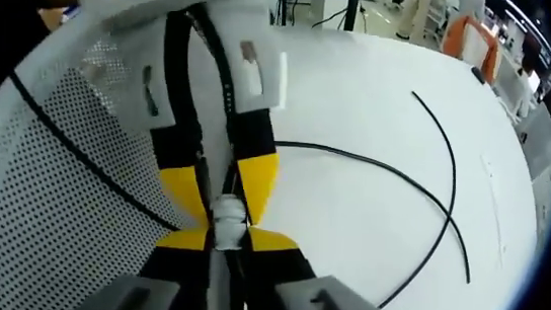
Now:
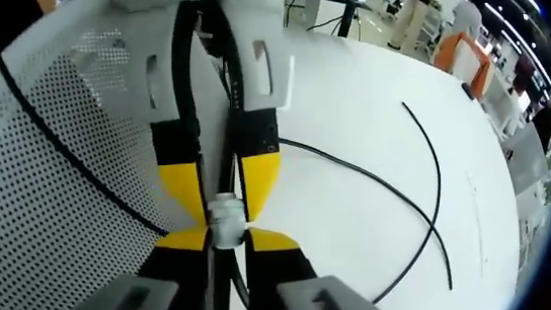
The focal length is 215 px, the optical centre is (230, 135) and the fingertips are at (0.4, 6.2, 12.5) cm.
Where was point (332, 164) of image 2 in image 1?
[343, 159]
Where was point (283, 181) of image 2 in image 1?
[287, 181]
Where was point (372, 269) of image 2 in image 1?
[386, 263]
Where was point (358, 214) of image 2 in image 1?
[371, 207]
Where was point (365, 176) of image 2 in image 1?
[378, 168]
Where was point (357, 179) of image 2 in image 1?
[369, 172]
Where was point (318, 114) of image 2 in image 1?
[326, 111]
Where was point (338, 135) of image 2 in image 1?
[348, 129]
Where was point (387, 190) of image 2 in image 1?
[402, 181]
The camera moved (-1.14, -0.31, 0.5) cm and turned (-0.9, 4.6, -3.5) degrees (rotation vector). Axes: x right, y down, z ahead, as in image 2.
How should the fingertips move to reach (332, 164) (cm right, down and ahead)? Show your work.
Match in image 1: (343, 159)
Lens distortion: too large to triangulate
Estimated depth ≈ 27.8 cm
Right of the camera ≈ 14.4 cm
Down from the camera ≈ 4.2 cm
From the fingertips = (right, down, depth) - fingertips = (14.4, 4.2, 27.8) - (0.4, 6.2, 12.5) = (14.0, -2.0, 15.3) cm
Between the fingers? no
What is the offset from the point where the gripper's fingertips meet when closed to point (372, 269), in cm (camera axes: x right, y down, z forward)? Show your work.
Match in image 1: (386, 263)
Lens distortion: too large to triangulate
Estimated depth ≈ 18.6 cm
Right of the camera ≈ 17.9 cm
Down from the camera ≈ 17.1 cm
From the fingertips = (right, down, depth) - fingertips = (17.9, 17.1, 18.6) - (0.4, 6.2, 12.5) = (17.5, 10.9, 6.1) cm
Between the fingers? no
